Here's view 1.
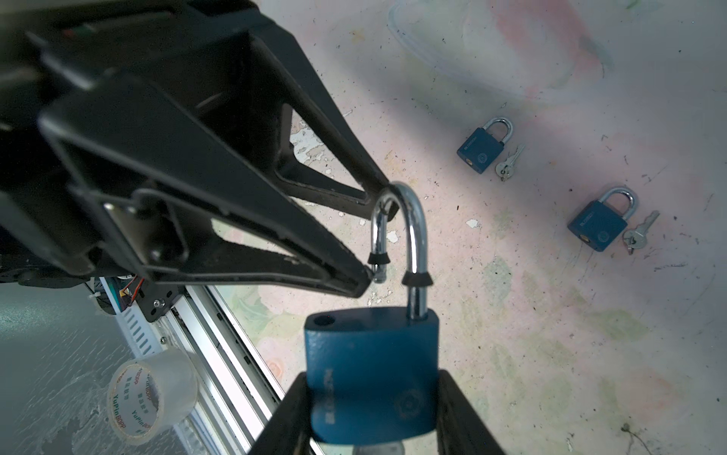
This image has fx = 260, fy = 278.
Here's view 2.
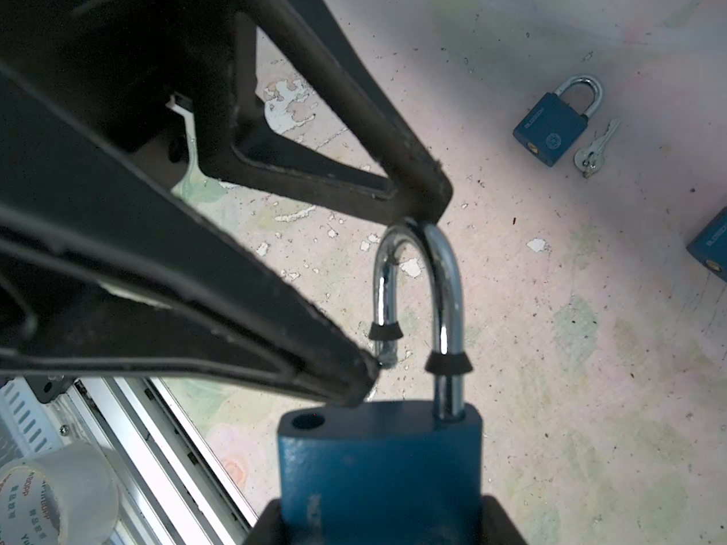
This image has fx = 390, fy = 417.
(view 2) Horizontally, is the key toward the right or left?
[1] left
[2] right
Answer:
[2]
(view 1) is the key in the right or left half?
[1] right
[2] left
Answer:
[1]
